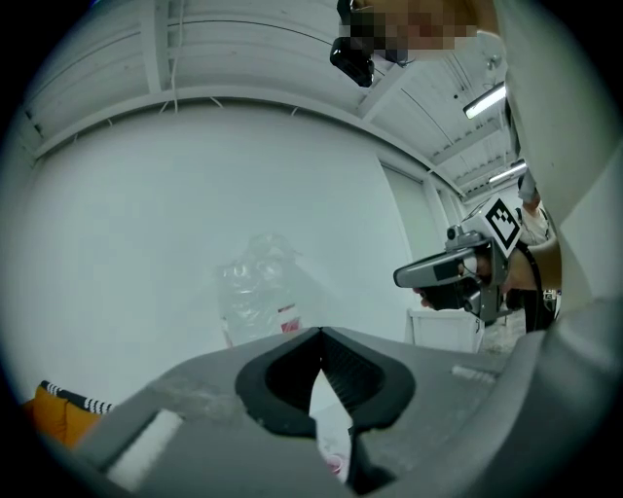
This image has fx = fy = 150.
Compared with point x=268, y=153, is point x=342, y=158 farther from the camera?
Yes.
Quick one: depth of point x=371, y=306 in inches? Just the number.
34.9
Which of the two, point x=347, y=188 or point x=371, y=150, is further from the camera?
point x=371, y=150
How far back from the lens is point x=329, y=208 in inches? Just the number.
35.9
